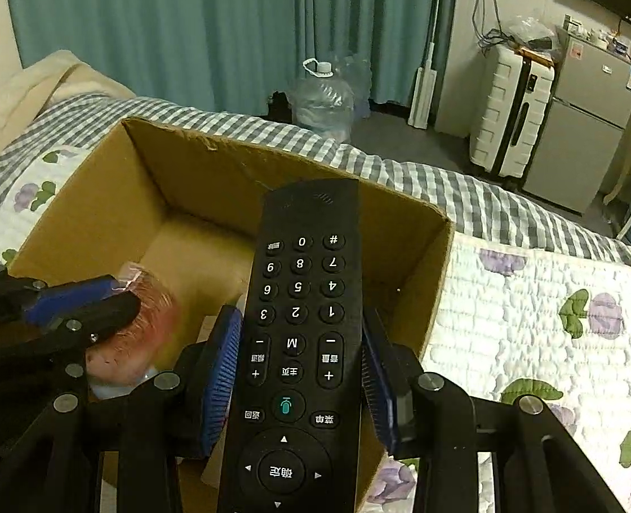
What's the straight distance from the spot at pixel column 582, row 141 over to the flat black remote seen at column 299, row 354? Give it in centimeters. Roughly is fine. Digits only.
166
how far away is the spot at pixel column 295, row 200 from the camera in this shot
Give it in centimeters. Roughly is fine. Digits only.
14
Okay, the spot at pixel column 506, row 107 versus the flat black remote seen at column 299, row 354: which one's closer to the camera?
flat black remote seen at column 299, row 354
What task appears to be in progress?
Moving a remote control into or out of a box.
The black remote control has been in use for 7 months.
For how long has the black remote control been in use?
The remote control has been in use for 7 months.
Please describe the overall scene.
A gripper with blue-padded jaws holds a black remote control over an open cardboard box, which rests on a bed with a white floral quilt and checked fabric. Behind the bed are a teal curtain, a large clear plastic bottle, a white suitcase and a grey refrigerator.
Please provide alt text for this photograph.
A black gripper holds a remote control above an open box on a bed with a floral quilt.
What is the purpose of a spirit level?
A spirit level is used to check whether a surface is perfectly horizontal or vertical.
